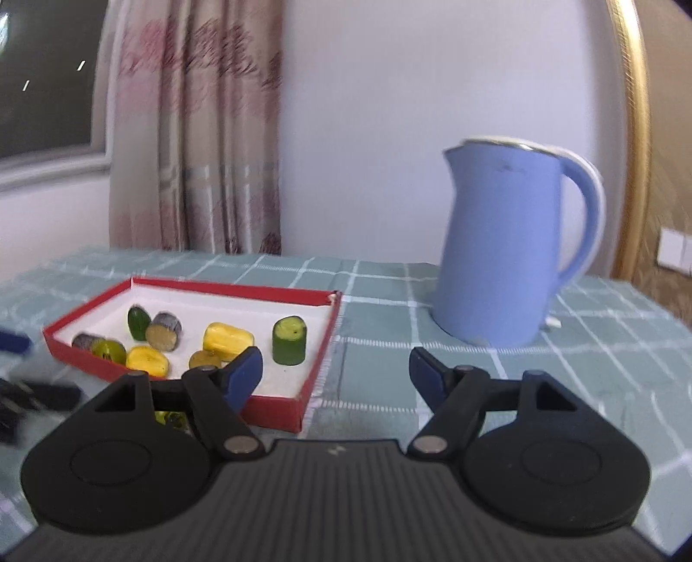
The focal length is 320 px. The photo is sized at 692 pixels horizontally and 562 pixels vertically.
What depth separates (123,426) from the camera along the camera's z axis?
5.4 cm

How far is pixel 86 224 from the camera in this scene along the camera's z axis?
83.4 cm

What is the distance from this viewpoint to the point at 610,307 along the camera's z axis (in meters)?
0.410

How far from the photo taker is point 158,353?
262mm

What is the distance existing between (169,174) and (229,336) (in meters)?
0.790

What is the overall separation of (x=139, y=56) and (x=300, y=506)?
1.101m

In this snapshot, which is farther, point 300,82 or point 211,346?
point 300,82

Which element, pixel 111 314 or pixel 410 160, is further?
pixel 410 160

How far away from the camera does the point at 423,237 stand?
1159 mm

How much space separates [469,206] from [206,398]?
327 millimetres

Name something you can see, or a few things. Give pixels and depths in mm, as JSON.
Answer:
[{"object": "blue kettle", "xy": [502, 247], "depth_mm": 306}]

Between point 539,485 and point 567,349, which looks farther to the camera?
point 567,349

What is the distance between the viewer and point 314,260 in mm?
610

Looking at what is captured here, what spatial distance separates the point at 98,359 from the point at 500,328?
411 mm

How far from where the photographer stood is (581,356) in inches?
11.53

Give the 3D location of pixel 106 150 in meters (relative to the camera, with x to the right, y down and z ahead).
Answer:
(-0.777, -0.418, 0.835)

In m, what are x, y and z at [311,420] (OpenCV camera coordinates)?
(-0.018, 0.115, 0.234)

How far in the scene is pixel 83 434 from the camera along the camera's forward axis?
4.7 cm
